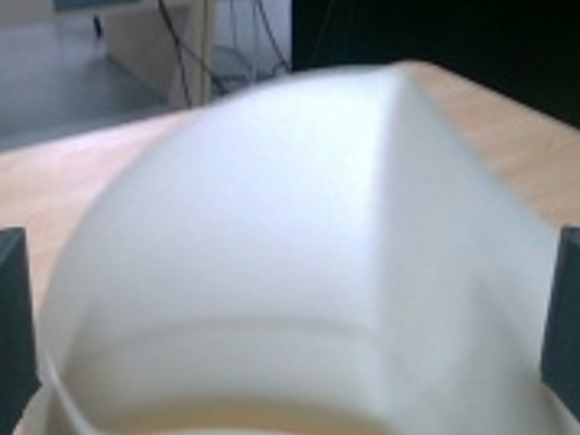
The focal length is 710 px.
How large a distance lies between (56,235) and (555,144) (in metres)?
0.39

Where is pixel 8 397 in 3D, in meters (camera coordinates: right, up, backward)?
(-0.035, -0.022, -0.084)

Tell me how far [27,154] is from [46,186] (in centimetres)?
5.0

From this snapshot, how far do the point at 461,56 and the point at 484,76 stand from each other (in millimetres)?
74

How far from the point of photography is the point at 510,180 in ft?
1.71

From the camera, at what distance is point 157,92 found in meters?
1.96

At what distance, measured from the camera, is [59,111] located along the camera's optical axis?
6.020 feet

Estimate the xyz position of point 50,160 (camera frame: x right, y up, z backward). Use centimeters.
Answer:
(-16.8, 4.0, -47.8)

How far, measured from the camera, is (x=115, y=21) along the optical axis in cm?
208.6

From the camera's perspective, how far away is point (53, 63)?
6.841 feet

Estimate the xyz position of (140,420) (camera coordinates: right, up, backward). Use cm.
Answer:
(-2.1, -2.9, -9.7)

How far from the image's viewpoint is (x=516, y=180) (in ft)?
1.71

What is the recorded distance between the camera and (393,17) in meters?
1.58

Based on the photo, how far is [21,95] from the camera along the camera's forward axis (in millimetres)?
1878

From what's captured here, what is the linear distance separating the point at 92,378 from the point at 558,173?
0.49 meters

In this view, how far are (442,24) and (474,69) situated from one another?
0.14 metres

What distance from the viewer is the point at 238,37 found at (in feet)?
6.66
